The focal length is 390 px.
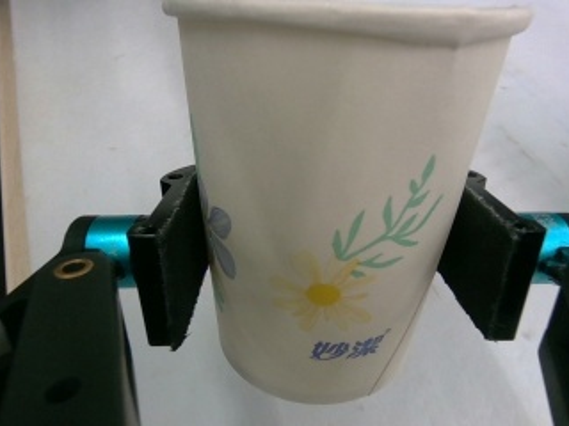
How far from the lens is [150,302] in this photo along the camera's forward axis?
79mm

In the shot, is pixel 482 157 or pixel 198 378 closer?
pixel 198 378

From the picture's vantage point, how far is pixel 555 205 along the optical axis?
20.2cm

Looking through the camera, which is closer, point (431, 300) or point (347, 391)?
point (347, 391)

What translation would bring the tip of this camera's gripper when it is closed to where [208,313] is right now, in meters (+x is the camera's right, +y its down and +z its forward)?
(-0.042, 0.036, 0.052)

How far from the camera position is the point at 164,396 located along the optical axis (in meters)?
0.147

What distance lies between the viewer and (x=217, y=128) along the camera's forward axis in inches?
2.83

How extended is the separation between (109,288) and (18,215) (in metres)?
0.154

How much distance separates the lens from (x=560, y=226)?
7.8cm

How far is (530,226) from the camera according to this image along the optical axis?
0.240 feet

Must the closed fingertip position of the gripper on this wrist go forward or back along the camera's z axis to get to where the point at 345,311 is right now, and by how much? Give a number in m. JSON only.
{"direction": "back", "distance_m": 0.031}

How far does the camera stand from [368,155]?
6.5 centimetres

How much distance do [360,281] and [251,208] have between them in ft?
0.086

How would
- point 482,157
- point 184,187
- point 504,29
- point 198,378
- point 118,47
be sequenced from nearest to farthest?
point 504,29
point 184,187
point 198,378
point 482,157
point 118,47

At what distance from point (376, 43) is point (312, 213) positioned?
0.099 feet

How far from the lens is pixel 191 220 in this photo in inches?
3.52

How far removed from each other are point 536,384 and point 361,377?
0.107 m

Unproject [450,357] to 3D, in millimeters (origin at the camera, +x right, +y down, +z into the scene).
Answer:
(69, 60, 159)

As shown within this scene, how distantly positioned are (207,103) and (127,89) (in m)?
0.185

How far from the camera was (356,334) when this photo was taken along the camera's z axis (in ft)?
0.281

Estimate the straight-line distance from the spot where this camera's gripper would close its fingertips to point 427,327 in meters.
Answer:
0.086

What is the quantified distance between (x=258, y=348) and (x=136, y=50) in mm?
226

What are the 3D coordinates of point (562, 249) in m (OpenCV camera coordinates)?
(0.055, 0.007, 0.075)

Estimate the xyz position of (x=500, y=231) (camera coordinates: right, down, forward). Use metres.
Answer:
(0.043, 0.004, 0.076)

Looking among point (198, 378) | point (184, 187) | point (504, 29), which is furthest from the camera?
point (198, 378)

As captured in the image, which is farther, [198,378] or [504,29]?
[198,378]

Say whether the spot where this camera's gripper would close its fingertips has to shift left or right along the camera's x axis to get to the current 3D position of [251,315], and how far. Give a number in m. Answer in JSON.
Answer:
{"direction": "left", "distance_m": 0.017}
